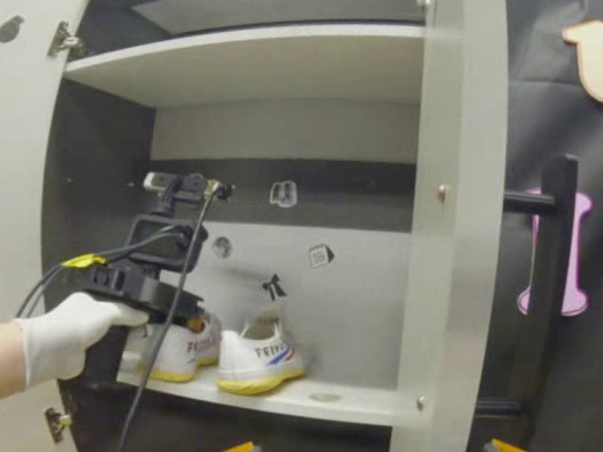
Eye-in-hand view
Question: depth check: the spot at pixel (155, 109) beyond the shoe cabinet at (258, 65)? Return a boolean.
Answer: true

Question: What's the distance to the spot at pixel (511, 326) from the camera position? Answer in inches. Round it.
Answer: ~32 inches

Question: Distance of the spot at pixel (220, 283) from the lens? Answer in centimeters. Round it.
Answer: ~73 centimeters

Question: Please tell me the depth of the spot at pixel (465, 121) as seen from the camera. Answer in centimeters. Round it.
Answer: ~13 centimeters

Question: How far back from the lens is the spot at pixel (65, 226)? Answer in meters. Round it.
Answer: ~0.54 meters

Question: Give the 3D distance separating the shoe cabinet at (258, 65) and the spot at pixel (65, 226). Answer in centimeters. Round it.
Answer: ~36 centimeters

